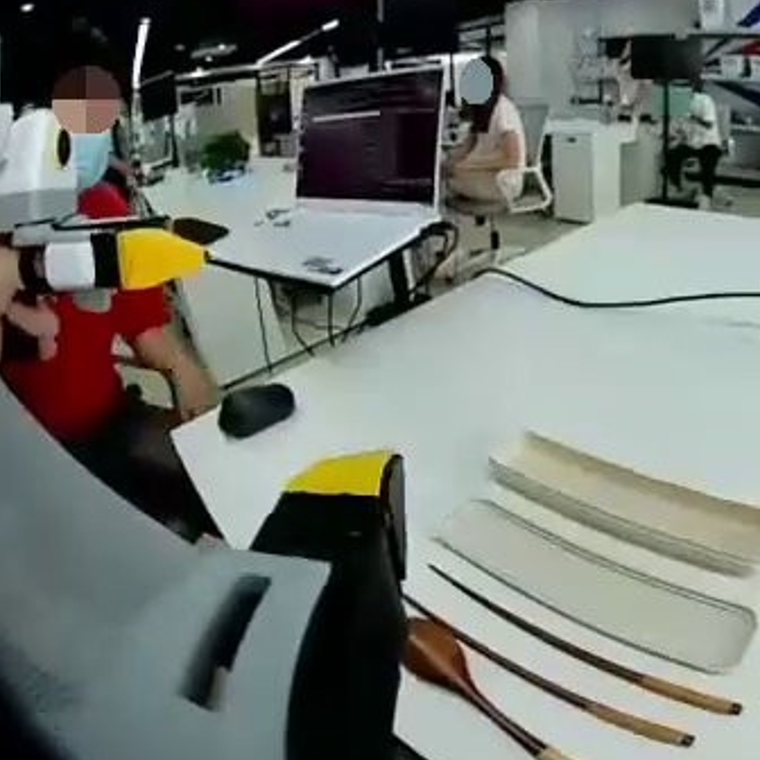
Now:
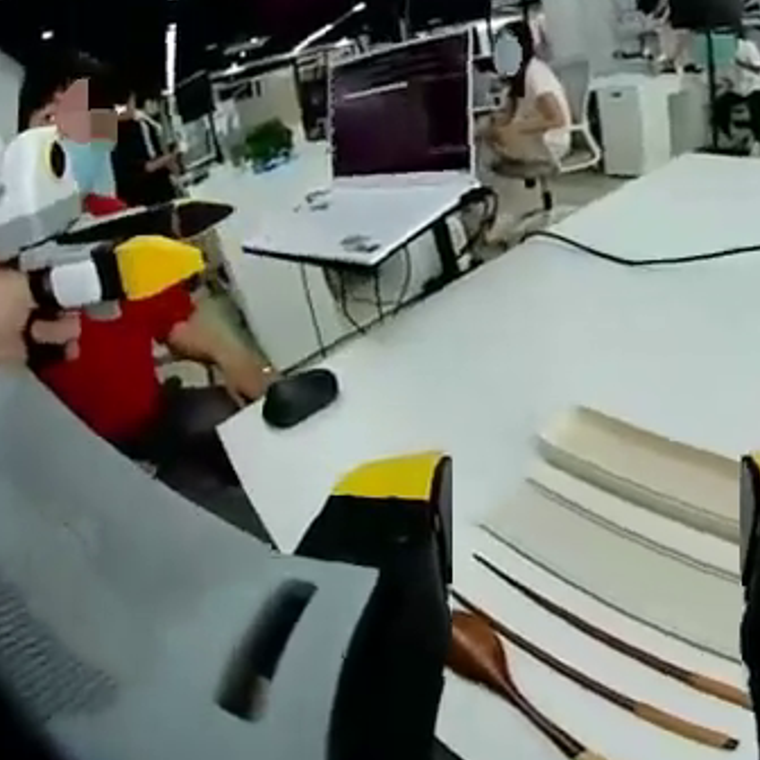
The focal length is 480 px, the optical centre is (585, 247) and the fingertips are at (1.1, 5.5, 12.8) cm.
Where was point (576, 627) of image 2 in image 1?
[530, 634]
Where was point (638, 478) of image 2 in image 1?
[593, 501]
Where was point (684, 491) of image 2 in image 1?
[635, 514]
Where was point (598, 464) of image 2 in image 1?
[552, 487]
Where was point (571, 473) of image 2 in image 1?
[524, 495]
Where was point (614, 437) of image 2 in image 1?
[566, 464]
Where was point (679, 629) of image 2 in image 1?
[630, 637]
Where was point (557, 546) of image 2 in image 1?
[512, 560]
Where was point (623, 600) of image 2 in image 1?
[575, 609]
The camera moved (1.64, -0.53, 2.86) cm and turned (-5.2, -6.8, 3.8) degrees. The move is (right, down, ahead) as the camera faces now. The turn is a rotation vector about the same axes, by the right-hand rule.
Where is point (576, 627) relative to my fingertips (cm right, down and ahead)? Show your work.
Match in image 1: (530, 634)
Lens distortion: too large to triangulate
Depth by eye ≈ 22.4 cm
Right of the camera ≈ -0.6 cm
Down from the camera ≈ 23.2 cm
Offset = (right, down, depth) − fingertips = (-0.6, 23.2, 22.4) − (1.1, 5.5, 12.8) = (-1.7, 17.7, 9.6) cm
Would the fingertips close on that exact spot? no
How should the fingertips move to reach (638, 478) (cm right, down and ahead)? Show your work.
Match in image 1: (593, 501)
Lens distortion: too large to triangulate
Depth by eye ≈ 32.1 cm
Right of the camera ≈ 3.9 cm
Down from the camera ≈ 17.0 cm
Offset = (right, down, depth) − fingertips = (3.9, 17.0, 32.1) − (1.1, 5.5, 12.8) = (2.8, 11.5, 19.3) cm
Would the fingertips close on that exact spot? no
